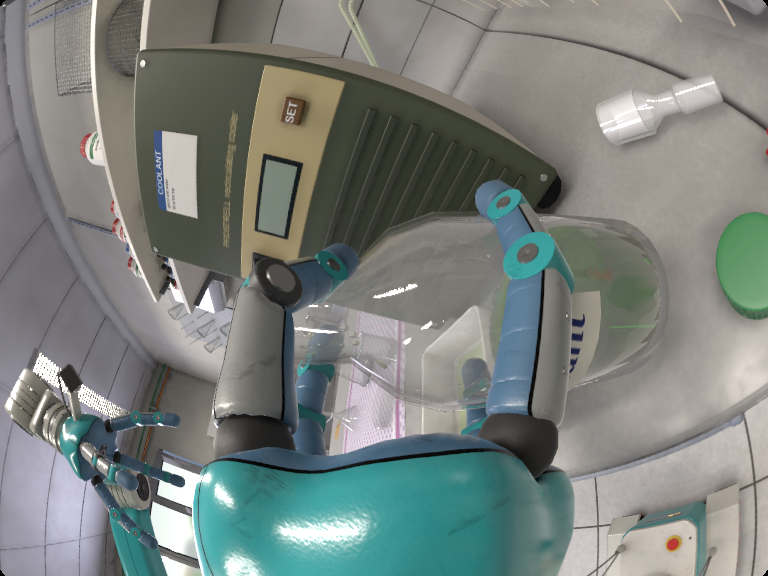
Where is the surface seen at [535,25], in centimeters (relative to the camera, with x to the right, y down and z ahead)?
(24.0, -41.7, 27.2)

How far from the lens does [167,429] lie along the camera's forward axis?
244.6 centimetres

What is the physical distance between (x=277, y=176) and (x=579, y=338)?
22.3 cm

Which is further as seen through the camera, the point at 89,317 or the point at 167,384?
the point at 167,384

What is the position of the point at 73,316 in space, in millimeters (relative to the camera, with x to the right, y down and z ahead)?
(-2361, 217, 1249)

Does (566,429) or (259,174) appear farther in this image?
(259,174)

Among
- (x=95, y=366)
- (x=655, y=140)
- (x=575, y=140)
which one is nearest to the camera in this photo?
(x=655, y=140)

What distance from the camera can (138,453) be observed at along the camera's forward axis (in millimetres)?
2038

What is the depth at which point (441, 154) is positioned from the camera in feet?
0.64

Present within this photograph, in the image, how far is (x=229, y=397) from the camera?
0.04m

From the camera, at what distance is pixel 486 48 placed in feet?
1.48

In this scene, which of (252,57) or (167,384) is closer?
(252,57)

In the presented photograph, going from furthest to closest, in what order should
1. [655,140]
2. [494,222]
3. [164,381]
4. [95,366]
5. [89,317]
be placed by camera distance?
[164,381] → [95,366] → [89,317] → [655,140] → [494,222]

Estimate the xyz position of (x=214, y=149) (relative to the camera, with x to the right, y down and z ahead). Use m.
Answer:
(-0.138, -0.113, 0.187)

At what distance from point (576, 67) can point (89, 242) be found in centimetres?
241.5

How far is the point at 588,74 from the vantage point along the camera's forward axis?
0.18 metres

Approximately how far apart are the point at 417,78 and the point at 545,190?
60.0cm

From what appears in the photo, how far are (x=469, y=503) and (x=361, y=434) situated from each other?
67.3 cm

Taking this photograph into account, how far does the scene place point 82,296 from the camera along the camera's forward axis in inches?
52.87

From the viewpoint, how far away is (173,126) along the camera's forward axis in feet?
0.55

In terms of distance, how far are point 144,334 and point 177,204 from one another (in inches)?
119.33

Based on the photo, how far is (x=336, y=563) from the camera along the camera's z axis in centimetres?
2.1

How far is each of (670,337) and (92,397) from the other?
2.81 meters
